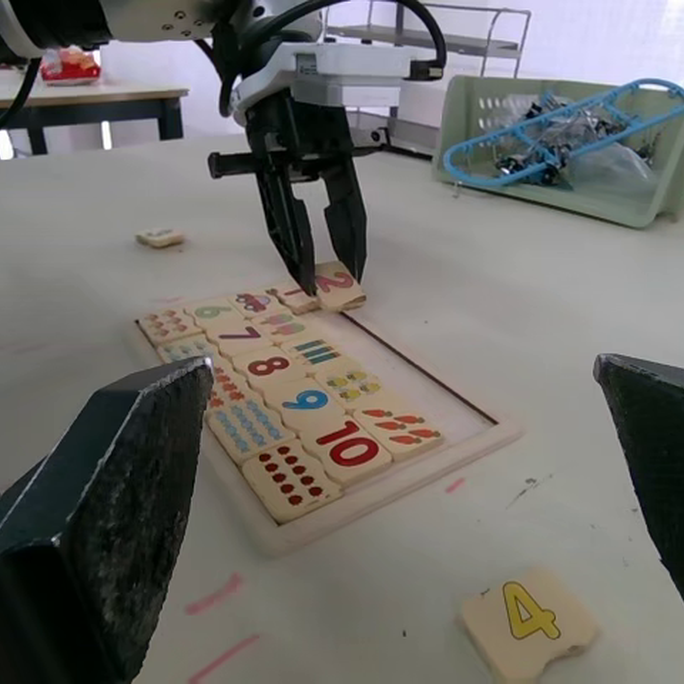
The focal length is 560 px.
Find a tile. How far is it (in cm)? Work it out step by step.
Position in the image: (285, 476)
Edges: (263, 501), (318, 460)
Apparent span = sqrt((318 - 263)^2 + (501 - 460)^2) = 69 px
True span: about 2.8 cm
Distance from the camera = focal length * true span / apparent span = 560 * 2.8 / 69 = 22.7 cm
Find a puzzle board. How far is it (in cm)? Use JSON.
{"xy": [389, 419], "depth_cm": 25.4}
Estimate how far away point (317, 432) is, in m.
0.24
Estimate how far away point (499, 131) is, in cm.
63.6
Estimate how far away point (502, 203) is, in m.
0.58
